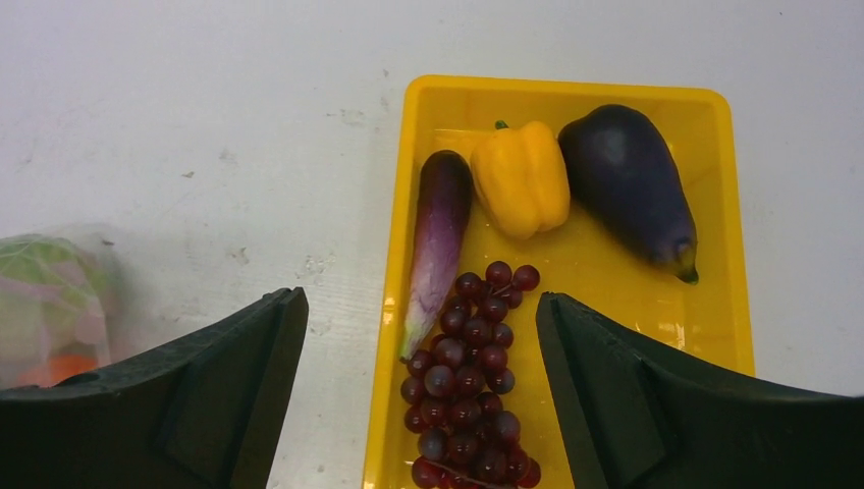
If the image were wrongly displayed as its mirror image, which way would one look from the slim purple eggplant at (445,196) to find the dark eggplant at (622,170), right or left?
left
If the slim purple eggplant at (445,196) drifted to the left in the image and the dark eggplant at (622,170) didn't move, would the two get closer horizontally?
no
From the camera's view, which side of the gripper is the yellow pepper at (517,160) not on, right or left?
left
